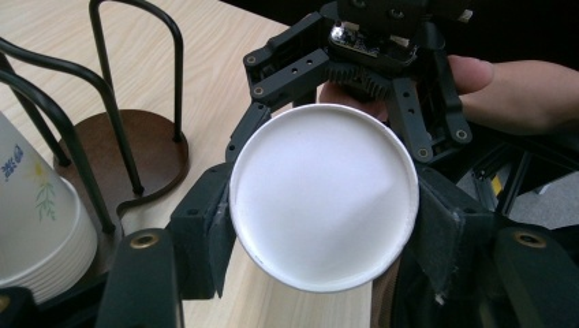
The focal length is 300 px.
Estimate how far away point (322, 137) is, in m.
0.09
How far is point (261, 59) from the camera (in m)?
0.17
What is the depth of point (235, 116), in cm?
34.2
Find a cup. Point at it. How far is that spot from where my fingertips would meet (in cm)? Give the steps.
Where the fingertips would meet: pixel (315, 183), depth: about 11.4 cm
Cup: pixel (324, 182), depth: about 8.6 cm
Ahead = object depth - fingertip depth = 8.6 - 11.4 = -2.8 cm
Right of the fingertips: about 0.0 cm
Down from the fingertips: about -0.2 cm
Straight-line distance = sqrt(ahead^2 + right^2 + down^2) = sqrt((-2.8)^2 + 0.0^2 + (-0.2)^2) = 2.8 cm
